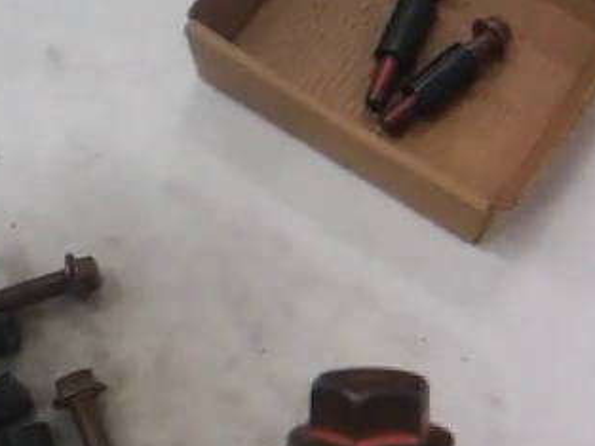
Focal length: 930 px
When you look at this photo, can you tell me which of the two, the held bolt seen at column 369, row 410 or the cardboard box seen at column 331, row 131, is positioned farther away from the camera that took it?
Answer:
The cardboard box
Measure pixel column 145, row 186 to the held bolt seen at column 369, row 410, straight line.
Answer:
About 31.5 cm
From the camera, how far is pixel column 0, row 439?
Answer:
About 36.8 cm
Is pixel column 37, row 114 more than 100 cm from where the picture was taken? Write 1 for yes and 0 for no.
Answer:
0
Report the point-to-point distance between the cardboard box seen at column 331, row 131 and pixel column 0, row 439.
Answer:
About 17.8 cm
Pixel column 192, row 175 vs pixel column 383, row 435, which is nearer the lens?
Answer:
Pixel column 383, row 435
Is the separation between pixel column 141, row 44 and the camera under 98 cm? Write 1 for yes and 0 for no.
Answer:
1
Check: pixel column 151, row 166 nearer than 50 cm to camera? Write 1 for yes and 0 for no.
Answer:
1
